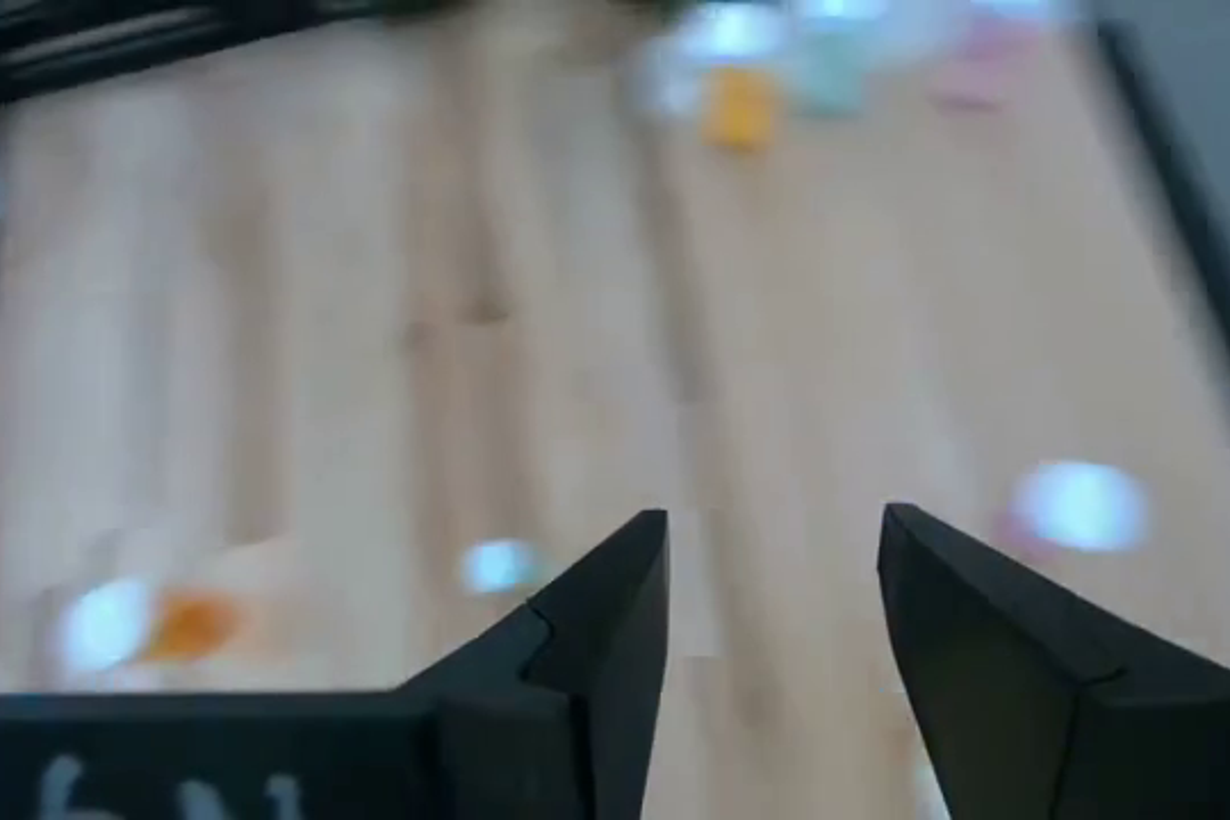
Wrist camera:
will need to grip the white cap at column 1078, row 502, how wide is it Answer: About 1.8 inches.
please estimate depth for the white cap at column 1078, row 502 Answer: Estimated at 10.7 inches.
